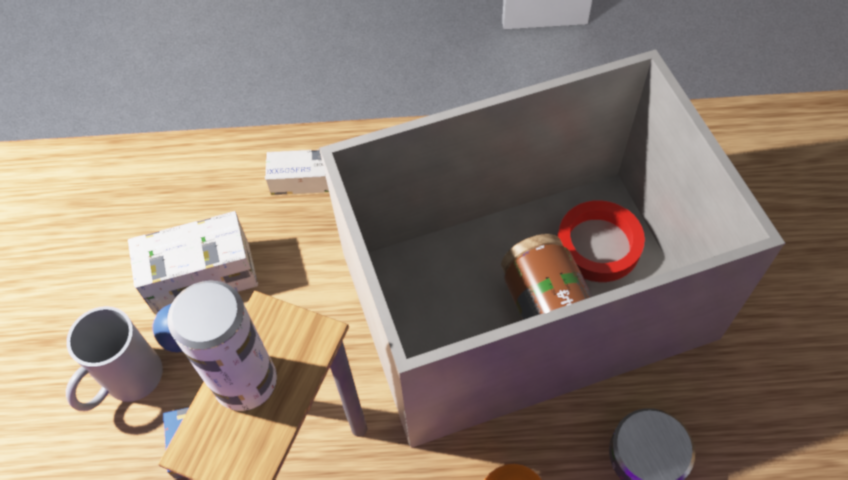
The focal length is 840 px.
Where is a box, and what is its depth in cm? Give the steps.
Pixel: (191, 259)
Endpoints: (134, 278), (249, 248)
Span in pixels = sqrt((249 - 134)**2 + (278 - 248)**2) = 119 px
True span ~ 13.3 cm
Depth = focal length * true span / span in pixels = 840 * 13.3 / 119 = 93.9 cm
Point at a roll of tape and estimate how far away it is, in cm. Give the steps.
Pixel: (615, 218)
Endpoints: (582, 203), (625, 274)
Span in pixels = sqrt((625 - 582)**2 + (274 - 203)**2) = 83 px
True span ~ 10.6 cm
Depth = focal length * true span / span in pixels = 840 * 10.6 / 83 = 107.3 cm
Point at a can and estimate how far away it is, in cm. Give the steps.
Pixel: (223, 344)
Endpoints: (191, 362), (256, 329)
Span in pixels = sqrt((256 - 191)**2 + (362 - 329)**2) = 73 px
True span ~ 5.1 cm
Depth = focal length * true span / span in pixels = 840 * 5.1 / 73 = 58.7 cm
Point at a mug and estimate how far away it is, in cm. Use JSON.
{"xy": [118, 372], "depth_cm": 88.8}
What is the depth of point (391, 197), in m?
0.956
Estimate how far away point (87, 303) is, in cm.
102.0
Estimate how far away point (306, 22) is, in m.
2.407
